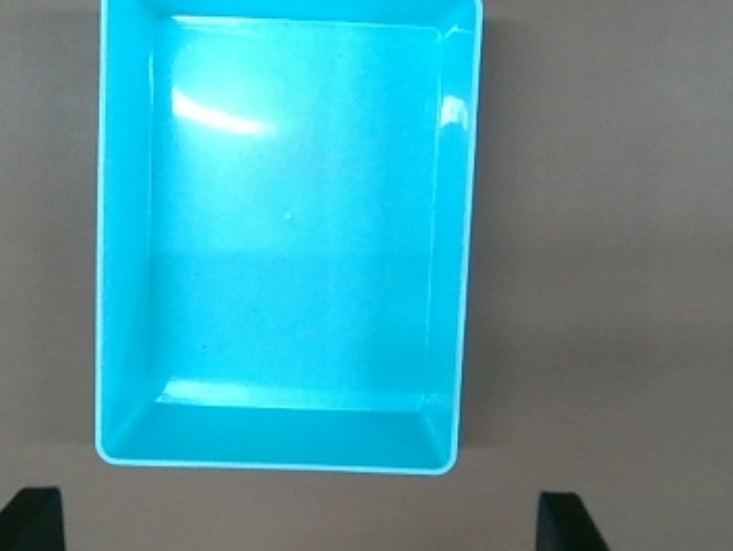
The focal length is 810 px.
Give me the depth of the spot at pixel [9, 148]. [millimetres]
600
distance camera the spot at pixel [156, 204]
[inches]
24.1
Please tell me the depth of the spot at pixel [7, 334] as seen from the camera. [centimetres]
62.2
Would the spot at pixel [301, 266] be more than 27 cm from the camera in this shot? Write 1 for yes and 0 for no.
1
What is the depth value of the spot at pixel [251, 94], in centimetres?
60.4
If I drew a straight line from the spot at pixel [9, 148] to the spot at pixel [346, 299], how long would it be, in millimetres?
283
